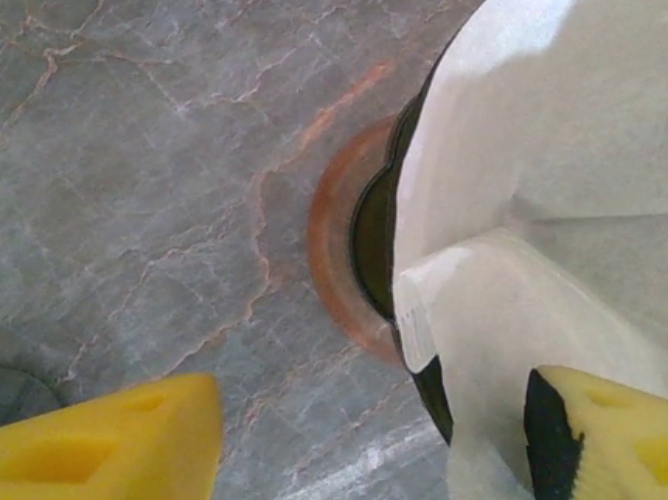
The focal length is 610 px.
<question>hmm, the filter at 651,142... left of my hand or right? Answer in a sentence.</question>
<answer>In the photo, the filter at 651,142 is found to the right of the gripper.</answer>
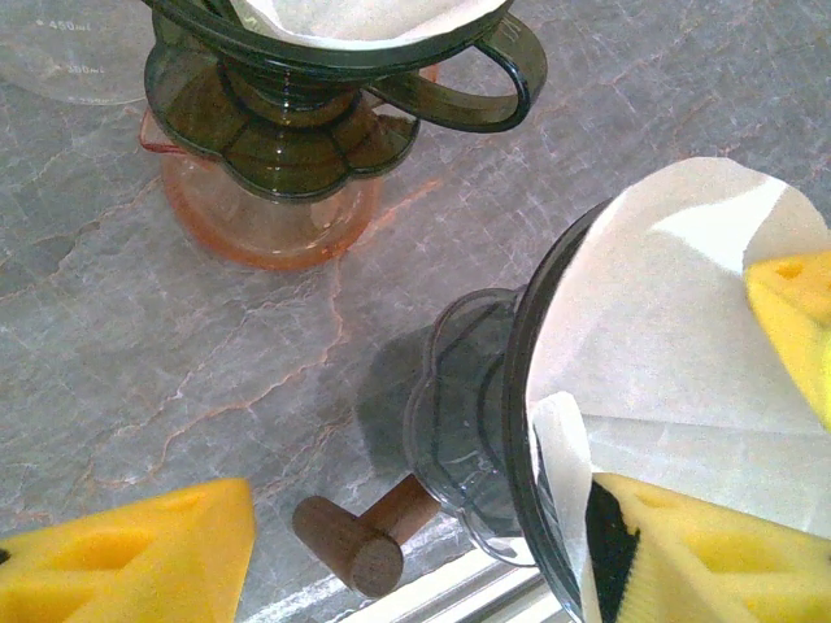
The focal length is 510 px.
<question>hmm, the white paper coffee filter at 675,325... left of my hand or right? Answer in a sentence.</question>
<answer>In the photo, the white paper coffee filter at 675,325 is found to the right of the gripper.</answer>
